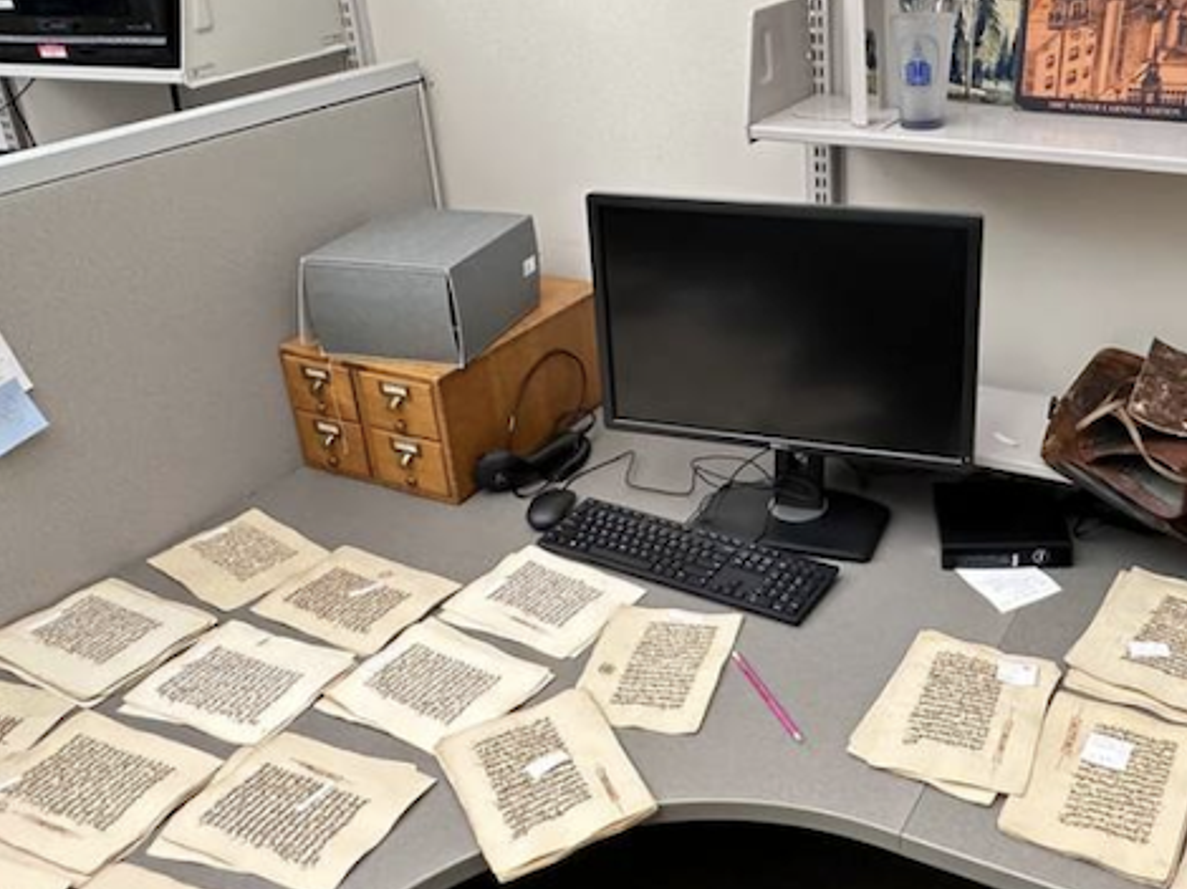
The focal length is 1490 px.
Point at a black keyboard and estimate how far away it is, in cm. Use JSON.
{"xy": [693, 561], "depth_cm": 194.1}
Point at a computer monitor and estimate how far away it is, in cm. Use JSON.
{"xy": [789, 347], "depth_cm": 192.0}
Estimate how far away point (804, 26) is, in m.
2.018
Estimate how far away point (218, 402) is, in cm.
208.9
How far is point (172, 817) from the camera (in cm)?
156.6
